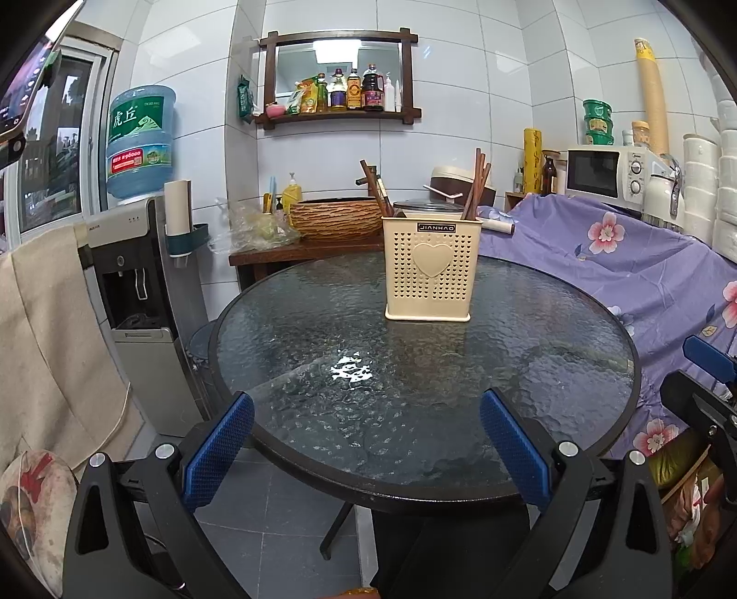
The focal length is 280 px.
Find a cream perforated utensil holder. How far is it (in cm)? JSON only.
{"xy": [431, 252], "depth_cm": 38.2}
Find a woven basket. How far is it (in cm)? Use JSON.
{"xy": [341, 219], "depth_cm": 92.0}
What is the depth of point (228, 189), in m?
0.87
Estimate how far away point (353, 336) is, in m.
0.40
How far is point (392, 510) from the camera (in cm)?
17.8
